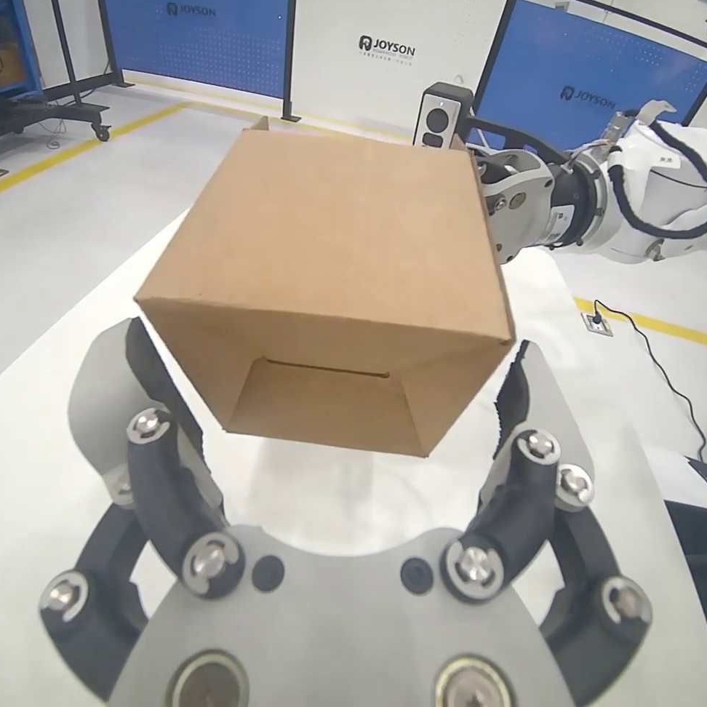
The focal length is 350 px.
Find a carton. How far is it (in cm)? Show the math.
Position in the image: (336, 252)
Edges: (154, 266), (511, 311)
Size in the image = sqrt((511 - 154)^2 + (311 - 266)^2) = 360 px
Actual size: about 8.2 cm
Depth = focal length * actual size / size in the image = 350 * 8.2 / 360 = 8.0 cm
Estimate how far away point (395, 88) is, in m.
2.561
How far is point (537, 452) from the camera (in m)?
0.078
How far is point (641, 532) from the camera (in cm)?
28.1
